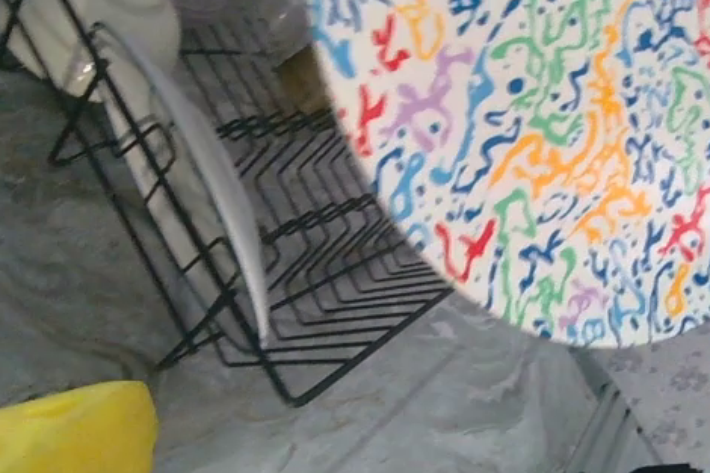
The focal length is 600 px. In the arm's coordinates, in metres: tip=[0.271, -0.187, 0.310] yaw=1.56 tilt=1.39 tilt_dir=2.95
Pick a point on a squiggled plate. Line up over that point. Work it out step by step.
Squiggled plate: pixel (595, 92)
Where the gripper would land: below the image
Offset right in the image ≈ 0.045 m
Offset up in the image ≈ 0.122 m
Image right, in the arm's axes = (cos(yaw), sin(yaw)) = (cos(1.56), sin(1.56)) = (0.011, 1.000)
Image up, in the arm's axes = (-sin(yaw), cos(yaw)) = (-1.000, 0.011)
Move = offset right × image right + offset up × image up = 0.045 × (0.011, 1.000) + 0.122 × (-1.000, 0.011) = (-0.122, 0.046) m
Goal = tip + move = (0.271, -0.187) + (-0.122, 0.046) = (0.149, -0.141) m
Length of the move = √((-0.122)² + 0.046²) = 0.130 m
Lined up to begin with (within 0.02 m)? 0.130 ≥ 0.02, so no
